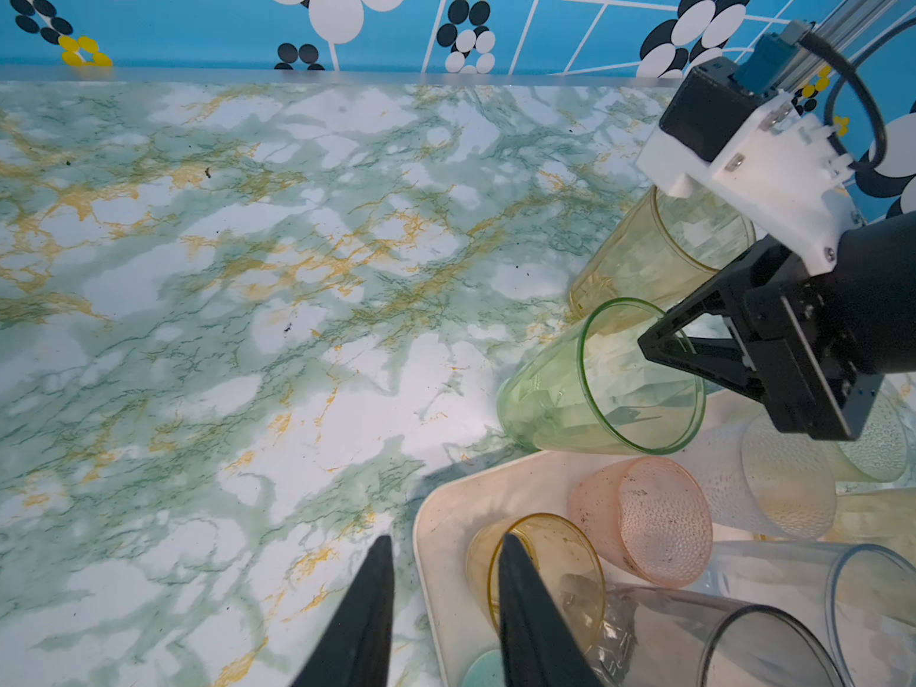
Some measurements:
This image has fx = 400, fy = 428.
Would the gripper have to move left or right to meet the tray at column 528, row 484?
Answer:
right
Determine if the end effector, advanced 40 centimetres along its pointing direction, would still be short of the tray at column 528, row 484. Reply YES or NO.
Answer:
NO
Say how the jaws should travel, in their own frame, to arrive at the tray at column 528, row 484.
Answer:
7.0 centimetres to the right, then 16.3 centimetres down, then 17.2 centimetres forward
